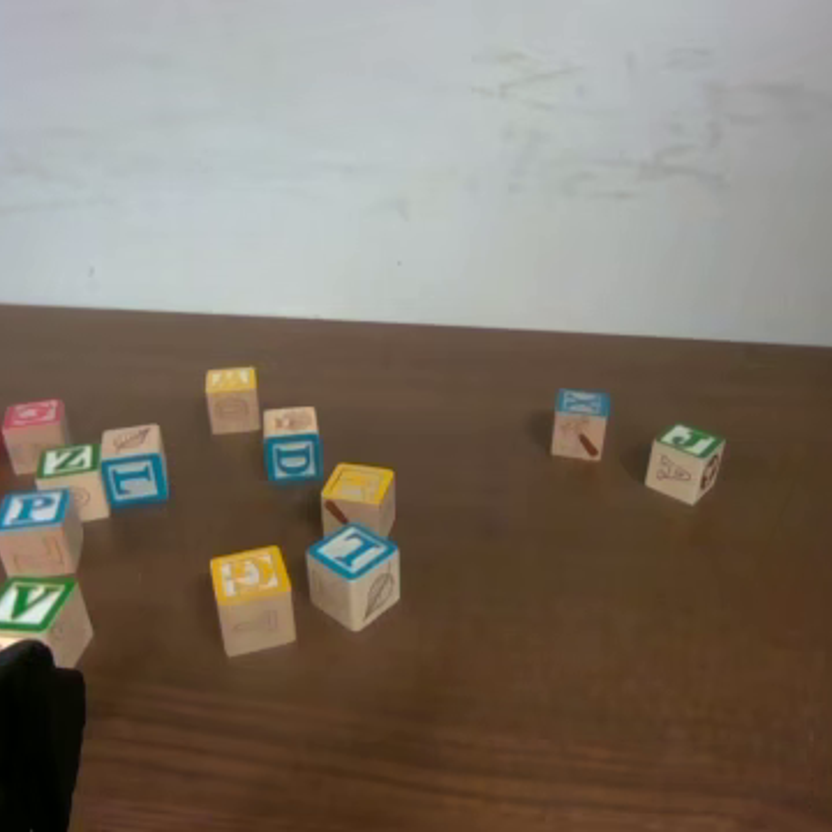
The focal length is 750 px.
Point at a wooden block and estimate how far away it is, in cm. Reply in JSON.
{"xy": [354, 576], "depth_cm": 32.2}
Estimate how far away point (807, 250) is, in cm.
57.7
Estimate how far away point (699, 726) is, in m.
0.296
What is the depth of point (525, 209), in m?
0.583
